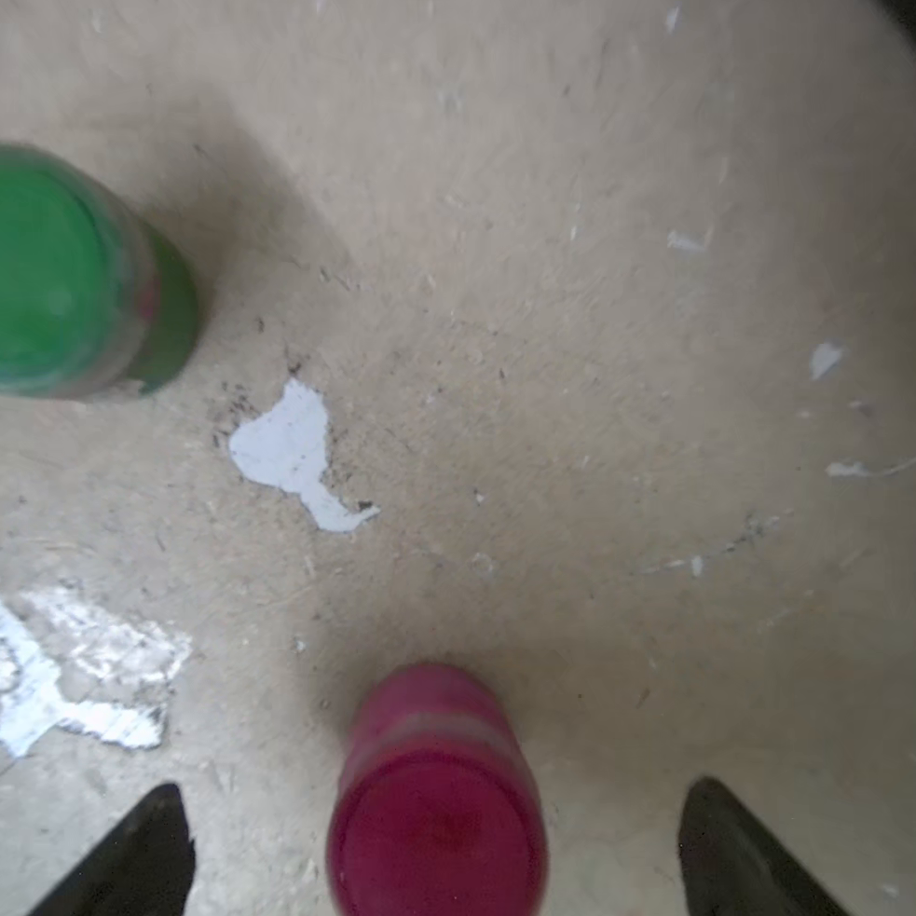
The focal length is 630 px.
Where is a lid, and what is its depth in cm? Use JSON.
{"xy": [439, 849], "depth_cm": 9.9}
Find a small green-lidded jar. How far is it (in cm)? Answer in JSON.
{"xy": [47, 302], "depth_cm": 8.9}
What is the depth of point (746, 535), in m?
0.13
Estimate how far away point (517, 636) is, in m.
0.13
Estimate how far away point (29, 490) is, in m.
0.12
